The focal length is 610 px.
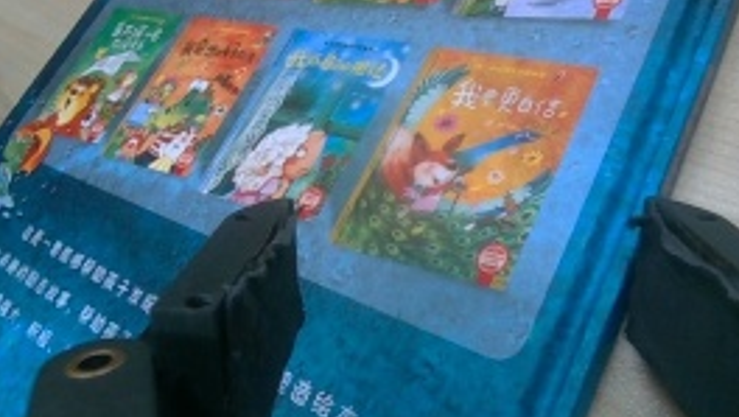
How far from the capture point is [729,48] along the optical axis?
0.124m

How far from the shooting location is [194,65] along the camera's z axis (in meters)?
0.195

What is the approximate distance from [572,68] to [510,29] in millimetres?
21

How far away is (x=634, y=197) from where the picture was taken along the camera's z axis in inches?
4.43

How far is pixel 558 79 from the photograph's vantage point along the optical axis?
0.441 feet

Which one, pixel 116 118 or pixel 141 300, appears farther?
pixel 116 118

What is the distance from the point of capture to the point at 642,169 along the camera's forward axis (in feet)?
0.382

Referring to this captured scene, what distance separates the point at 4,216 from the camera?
198 millimetres

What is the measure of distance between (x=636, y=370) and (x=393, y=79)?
3.54 inches

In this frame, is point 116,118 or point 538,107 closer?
point 538,107

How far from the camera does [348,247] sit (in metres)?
0.128

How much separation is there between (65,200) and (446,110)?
120mm

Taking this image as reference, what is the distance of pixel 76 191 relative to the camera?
18.9 centimetres

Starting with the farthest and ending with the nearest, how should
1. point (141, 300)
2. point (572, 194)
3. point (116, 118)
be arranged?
1. point (116, 118)
2. point (141, 300)
3. point (572, 194)

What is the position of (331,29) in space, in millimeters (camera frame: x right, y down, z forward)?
(-11, -52, 176)

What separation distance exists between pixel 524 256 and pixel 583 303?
19 millimetres

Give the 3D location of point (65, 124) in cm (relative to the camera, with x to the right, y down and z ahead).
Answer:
(-10.1, -2.8, 20.9)

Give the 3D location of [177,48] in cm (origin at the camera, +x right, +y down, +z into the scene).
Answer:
(-6.3, -5.2, 20.3)

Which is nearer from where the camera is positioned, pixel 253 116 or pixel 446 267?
pixel 446 267

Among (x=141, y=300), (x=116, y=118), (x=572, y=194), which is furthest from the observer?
(x=116, y=118)

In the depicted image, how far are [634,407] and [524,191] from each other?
46 millimetres

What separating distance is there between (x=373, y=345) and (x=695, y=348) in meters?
0.056

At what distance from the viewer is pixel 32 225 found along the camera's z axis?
0.190 meters
